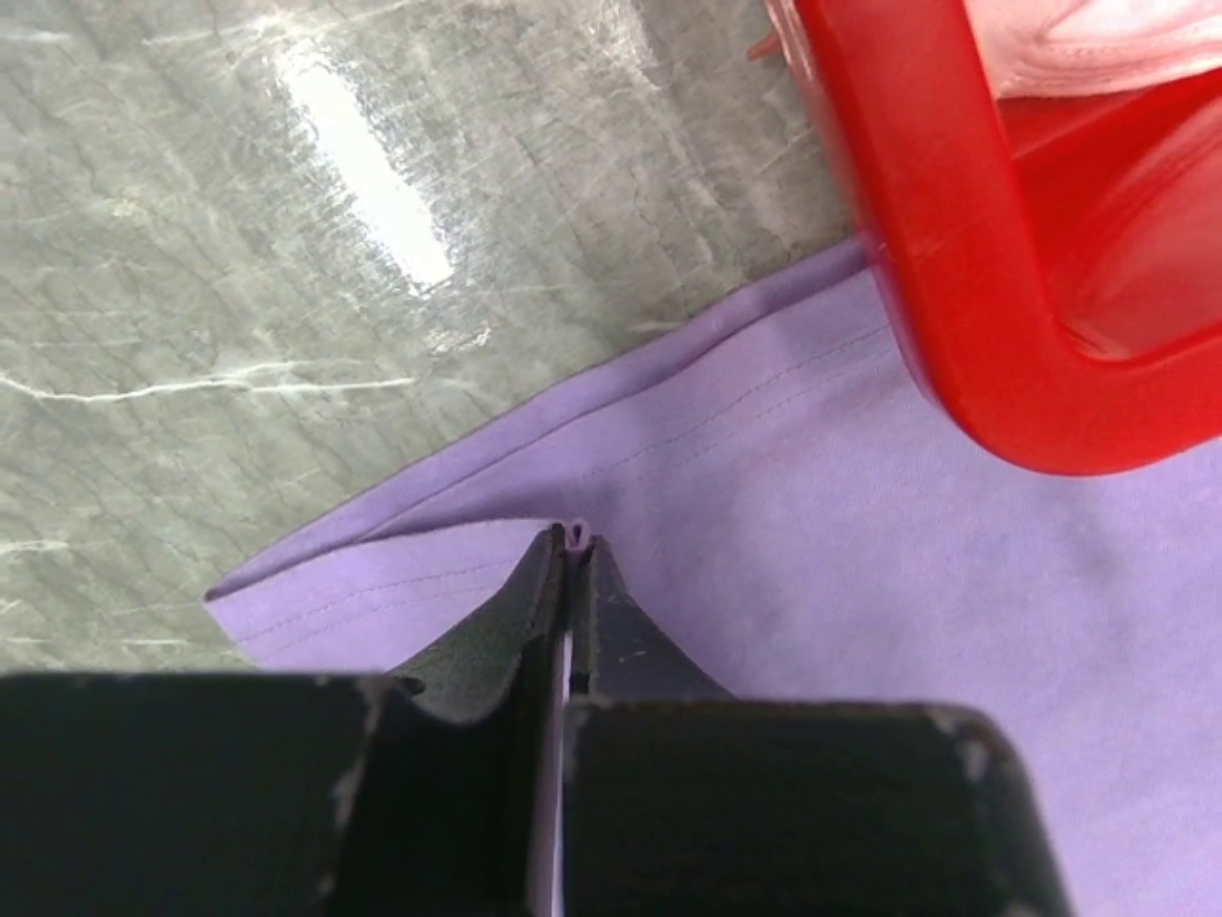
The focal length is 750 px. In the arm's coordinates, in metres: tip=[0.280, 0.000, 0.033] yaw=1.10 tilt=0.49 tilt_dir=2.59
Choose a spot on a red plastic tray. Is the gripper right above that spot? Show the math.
Red plastic tray: pixel (1066, 323)
Spot straight below the gripper: (579, 499)
Offset right in the image ≈ 0.055 m
Offset up in the image ≈ 0.056 m
Image right, in the arm's axes = (cos(yaw), sin(yaw)) = (cos(1.10), sin(1.10)) = (0.454, 0.891)
Image up, in the arm's axes = (-sin(yaw), cos(yaw)) = (-0.891, 0.454)
Move = offset right × image right + offset up × image up = 0.055 × (0.454, 0.891) + 0.056 × (-0.891, 0.454) = (-0.025, 0.074) m
Goal = tip + move = (0.280, 0.000) + (-0.025, 0.074) = (0.255, 0.074) m
Length of the move = √((-0.025)² + 0.074²) = 0.078 m
Lined up (within 0.02 m)? 0.078 ≥ 0.02, so no
